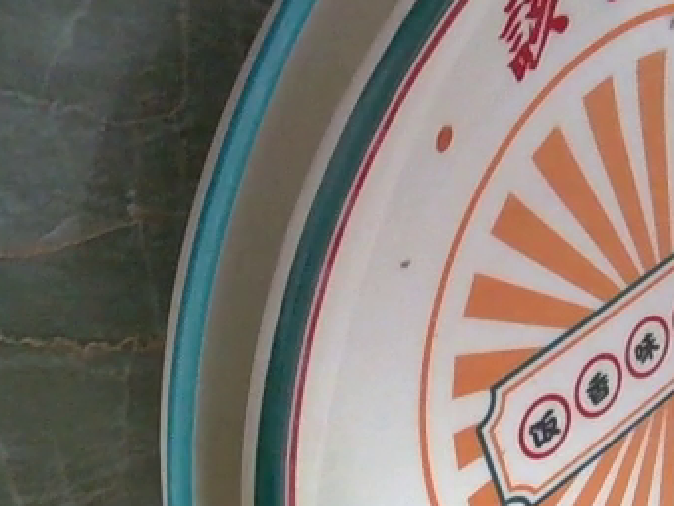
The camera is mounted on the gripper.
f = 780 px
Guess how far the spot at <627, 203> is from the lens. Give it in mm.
126 mm
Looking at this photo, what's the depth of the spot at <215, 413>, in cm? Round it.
8 cm
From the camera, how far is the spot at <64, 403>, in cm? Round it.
10 cm
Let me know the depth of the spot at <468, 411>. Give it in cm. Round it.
12 cm
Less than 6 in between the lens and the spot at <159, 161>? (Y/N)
Y
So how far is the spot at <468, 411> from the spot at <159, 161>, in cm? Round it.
6 cm
